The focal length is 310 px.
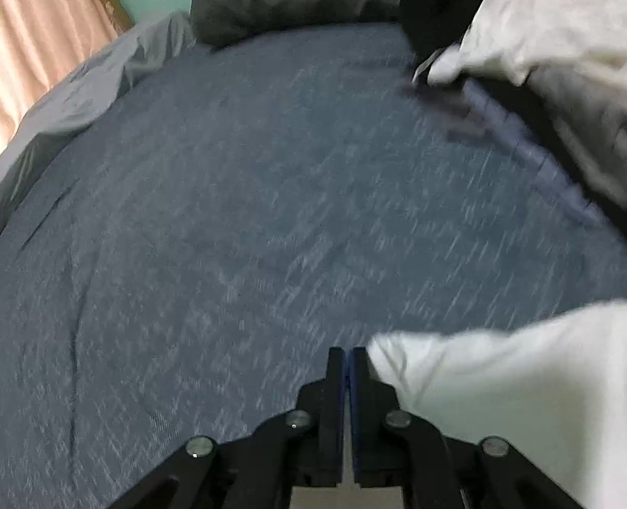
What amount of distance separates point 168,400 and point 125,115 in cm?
60.2

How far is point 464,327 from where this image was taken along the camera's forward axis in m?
0.13

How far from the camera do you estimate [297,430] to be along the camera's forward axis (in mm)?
72

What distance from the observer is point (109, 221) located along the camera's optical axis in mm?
284

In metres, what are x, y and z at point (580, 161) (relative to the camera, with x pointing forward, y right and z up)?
(0.137, 0.163, 0.063)

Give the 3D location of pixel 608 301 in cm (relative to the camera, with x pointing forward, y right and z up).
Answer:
(10.7, 15.1, -2.1)

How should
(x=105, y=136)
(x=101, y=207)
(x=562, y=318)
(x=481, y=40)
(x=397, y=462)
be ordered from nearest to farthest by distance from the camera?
(x=397, y=462) < (x=562, y=318) < (x=481, y=40) < (x=101, y=207) < (x=105, y=136)

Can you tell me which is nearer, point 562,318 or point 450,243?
point 562,318

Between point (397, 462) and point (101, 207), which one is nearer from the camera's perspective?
point (397, 462)

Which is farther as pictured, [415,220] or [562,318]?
[415,220]

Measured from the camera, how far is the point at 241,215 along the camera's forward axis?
20.9 centimetres

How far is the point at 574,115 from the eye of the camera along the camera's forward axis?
0.13 meters

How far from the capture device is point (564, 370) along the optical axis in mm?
90

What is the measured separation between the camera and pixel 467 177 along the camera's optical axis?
0.17 meters

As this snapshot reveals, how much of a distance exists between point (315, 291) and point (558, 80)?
0.20 meters

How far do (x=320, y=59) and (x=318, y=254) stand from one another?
11.80 inches

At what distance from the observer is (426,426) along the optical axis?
0.07 metres

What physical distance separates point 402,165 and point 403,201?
3.3cm

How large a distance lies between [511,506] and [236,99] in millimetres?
410

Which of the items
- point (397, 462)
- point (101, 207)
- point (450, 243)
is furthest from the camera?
point (101, 207)

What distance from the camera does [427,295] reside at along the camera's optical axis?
140 millimetres

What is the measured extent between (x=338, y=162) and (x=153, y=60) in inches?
34.03

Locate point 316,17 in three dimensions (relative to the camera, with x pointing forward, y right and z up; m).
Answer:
(0.415, -0.007, 0.395)
